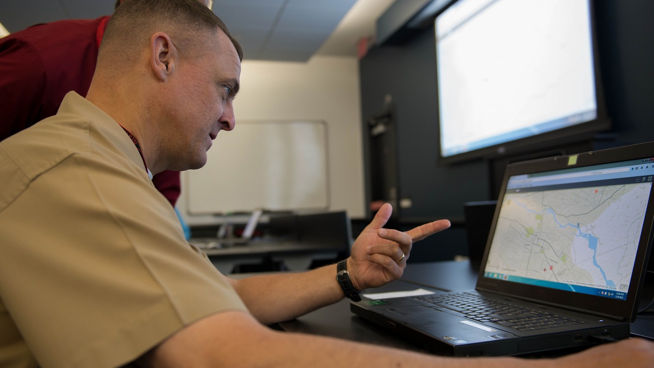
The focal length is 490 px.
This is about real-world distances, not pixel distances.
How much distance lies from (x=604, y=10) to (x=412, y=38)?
2.34 meters

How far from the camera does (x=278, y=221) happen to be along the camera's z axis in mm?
4066

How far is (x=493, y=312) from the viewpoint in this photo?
0.80 meters

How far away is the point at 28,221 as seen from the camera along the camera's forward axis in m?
0.51

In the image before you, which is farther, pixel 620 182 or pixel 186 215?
pixel 186 215

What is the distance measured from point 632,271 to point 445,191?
3.47 metres

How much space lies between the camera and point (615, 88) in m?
2.39

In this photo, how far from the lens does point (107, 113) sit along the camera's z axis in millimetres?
778

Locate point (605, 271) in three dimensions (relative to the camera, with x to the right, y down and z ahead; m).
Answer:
(0.44, 0.14, 0.77)

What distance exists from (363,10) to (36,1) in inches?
112

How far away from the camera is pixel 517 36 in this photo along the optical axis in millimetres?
2889

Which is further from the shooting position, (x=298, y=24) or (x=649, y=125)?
(x=298, y=24)

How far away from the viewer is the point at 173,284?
0.50 m

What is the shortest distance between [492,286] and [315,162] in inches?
204

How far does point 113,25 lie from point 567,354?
910 mm

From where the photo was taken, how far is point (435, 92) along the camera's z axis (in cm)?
423

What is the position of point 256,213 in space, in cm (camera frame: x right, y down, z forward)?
(-60, 25, 418)

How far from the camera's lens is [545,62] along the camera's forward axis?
264 centimetres

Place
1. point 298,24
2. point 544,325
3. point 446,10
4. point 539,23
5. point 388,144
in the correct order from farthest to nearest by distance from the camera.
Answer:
point 388,144 > point 298,24 > point 446,10 > point 539,23 > point 544,325

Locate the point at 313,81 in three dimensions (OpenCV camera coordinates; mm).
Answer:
(-174, -1284, 6151)

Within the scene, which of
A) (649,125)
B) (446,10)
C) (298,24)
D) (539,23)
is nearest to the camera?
(649,125)

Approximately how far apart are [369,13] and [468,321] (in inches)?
184

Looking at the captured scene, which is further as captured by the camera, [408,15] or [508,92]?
[408,15]
